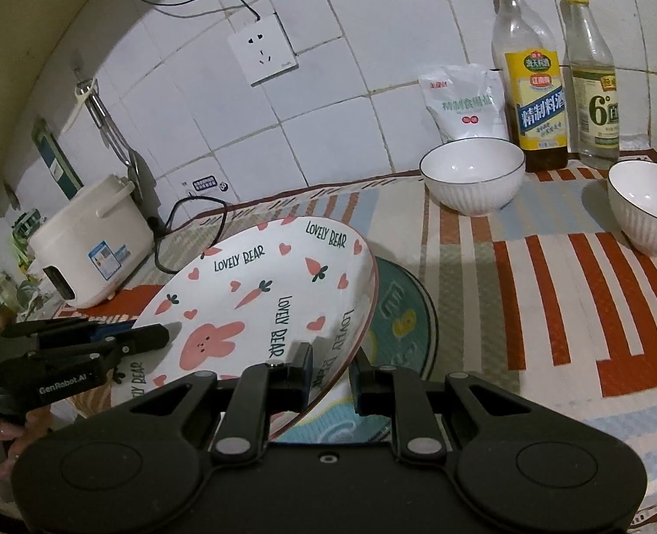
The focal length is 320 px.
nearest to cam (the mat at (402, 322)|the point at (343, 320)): The point at (343, 320).
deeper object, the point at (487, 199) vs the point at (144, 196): The point at (144, 196).
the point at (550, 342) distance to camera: 19.1 cm.
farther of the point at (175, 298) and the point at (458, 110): The point at (458, 110).
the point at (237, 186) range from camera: 59.7 cm.
